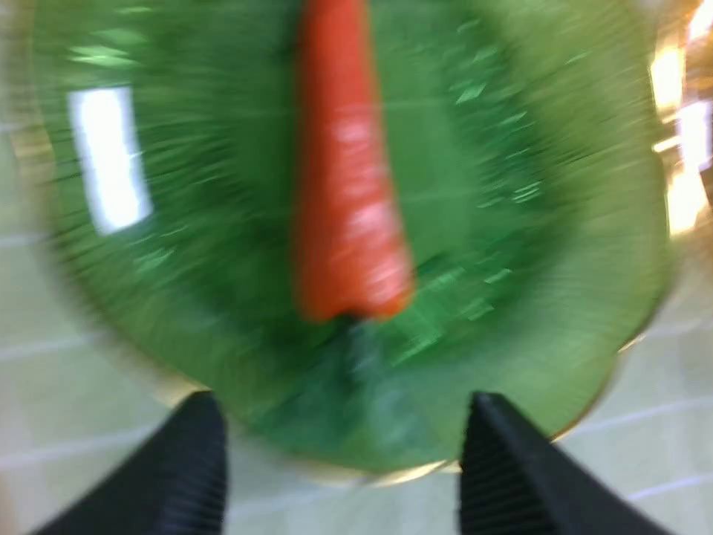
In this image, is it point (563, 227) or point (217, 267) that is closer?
point (217, 267)

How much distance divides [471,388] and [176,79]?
16.6cm

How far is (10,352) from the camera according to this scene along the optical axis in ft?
0.745

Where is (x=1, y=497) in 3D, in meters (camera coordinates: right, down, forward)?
(-0.123, 0.080, 0.228)

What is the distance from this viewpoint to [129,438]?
0.242 m

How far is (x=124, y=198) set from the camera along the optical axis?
233 millimetres

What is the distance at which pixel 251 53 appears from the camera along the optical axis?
0.253 m

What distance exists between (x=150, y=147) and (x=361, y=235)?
0.269 feet

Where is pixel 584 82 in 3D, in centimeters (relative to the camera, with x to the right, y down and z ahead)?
(9.3, -7.5, 28.0)

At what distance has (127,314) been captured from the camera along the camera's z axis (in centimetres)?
22.6

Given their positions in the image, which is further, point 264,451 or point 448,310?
point 448,310

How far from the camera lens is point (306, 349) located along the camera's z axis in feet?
0.809

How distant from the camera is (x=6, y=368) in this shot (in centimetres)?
22.7

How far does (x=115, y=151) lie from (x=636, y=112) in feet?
0.671

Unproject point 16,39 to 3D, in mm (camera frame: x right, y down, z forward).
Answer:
(-108, -73, 213)

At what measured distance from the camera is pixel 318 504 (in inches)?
10.58

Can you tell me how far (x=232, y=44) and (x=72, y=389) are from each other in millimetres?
138

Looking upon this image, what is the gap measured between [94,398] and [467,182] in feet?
0.567

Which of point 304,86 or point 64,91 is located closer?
point 64,91

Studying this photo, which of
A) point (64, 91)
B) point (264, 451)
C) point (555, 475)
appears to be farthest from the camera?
point (264, 451)

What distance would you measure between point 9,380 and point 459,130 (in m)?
0.200

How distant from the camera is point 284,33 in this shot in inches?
10.13

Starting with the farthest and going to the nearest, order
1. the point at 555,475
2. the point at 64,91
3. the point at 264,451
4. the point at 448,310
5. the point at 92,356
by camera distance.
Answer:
the point at 448,310 > the point at 264,451 > the point at 92,356 > the point at 64,91 > the point at 555,475
